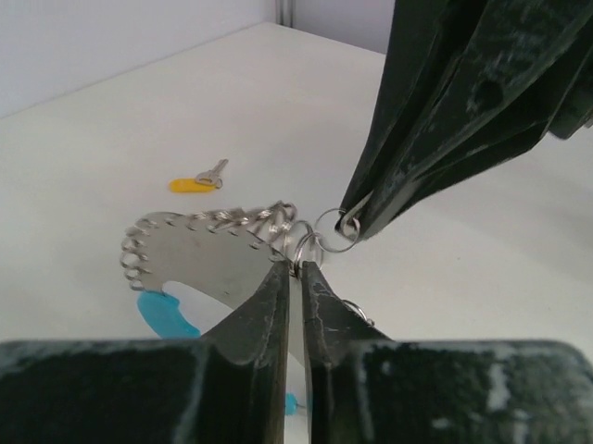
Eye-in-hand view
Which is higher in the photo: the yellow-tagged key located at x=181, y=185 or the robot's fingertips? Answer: The yellow-tagged key located at x=181, y=185 is higher in the photo.
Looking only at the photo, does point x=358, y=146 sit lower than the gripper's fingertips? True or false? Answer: False.
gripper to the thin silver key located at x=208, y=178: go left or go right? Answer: The answer is left.
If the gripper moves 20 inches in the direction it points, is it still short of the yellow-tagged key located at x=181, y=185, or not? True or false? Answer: False
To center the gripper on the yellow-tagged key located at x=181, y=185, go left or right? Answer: Easy: left.
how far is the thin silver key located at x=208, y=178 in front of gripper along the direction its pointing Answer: I'd say 22.3 centimetres.
